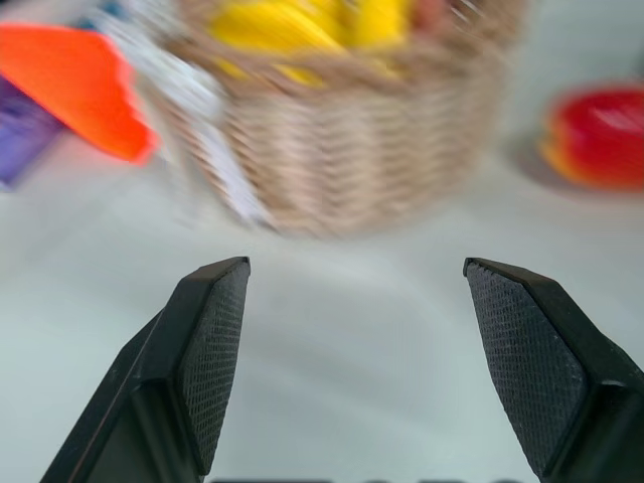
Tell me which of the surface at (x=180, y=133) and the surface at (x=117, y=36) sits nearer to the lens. surface at (x=117, y=36)
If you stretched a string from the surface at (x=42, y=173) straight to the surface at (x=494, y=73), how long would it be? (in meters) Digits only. 0.323
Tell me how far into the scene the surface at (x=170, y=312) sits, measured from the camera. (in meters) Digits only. 0.071
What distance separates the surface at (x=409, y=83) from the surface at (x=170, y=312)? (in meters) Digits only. 0.133
